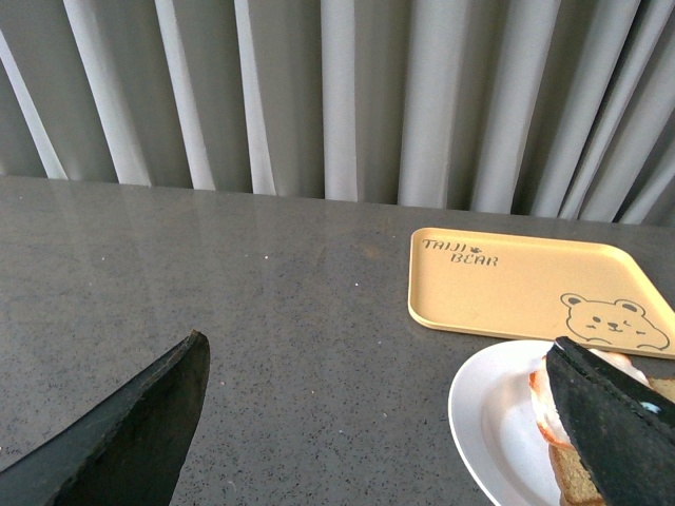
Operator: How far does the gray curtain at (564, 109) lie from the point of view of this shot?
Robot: 0.616 m.
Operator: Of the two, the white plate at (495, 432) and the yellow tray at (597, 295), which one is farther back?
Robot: The yellow tray.
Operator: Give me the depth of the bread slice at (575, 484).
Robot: 0.304 m.
